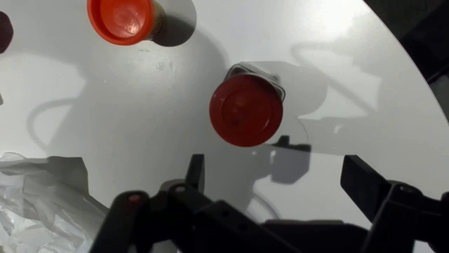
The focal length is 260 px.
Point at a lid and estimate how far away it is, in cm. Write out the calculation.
Position in the image: (245, 107)
Endpoints: (220, 85), (271, 136)
Apparent span = sqrt((271 - 220)**2 + (136 - 85)**2) = 72 px
True span ~ 4.3 cm
Depth = focal length * true span / apparent span = 260 * 4.3 / 72 = 15.5 cm
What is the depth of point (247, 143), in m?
0.158
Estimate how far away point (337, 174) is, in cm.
26.8
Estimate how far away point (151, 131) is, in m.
0.278
